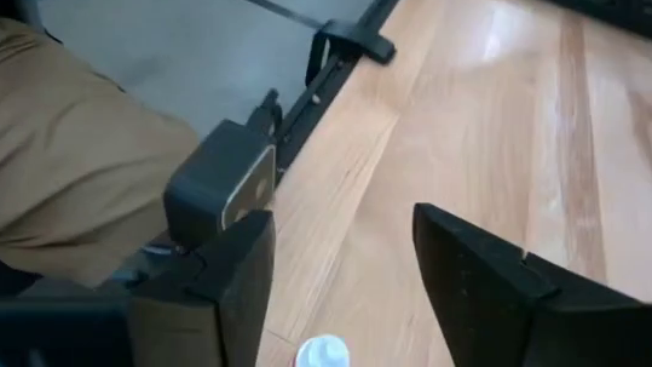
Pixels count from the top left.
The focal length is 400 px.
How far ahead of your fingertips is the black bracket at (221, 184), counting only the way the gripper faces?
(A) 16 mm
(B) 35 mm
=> B
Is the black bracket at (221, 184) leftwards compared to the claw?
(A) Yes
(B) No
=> A
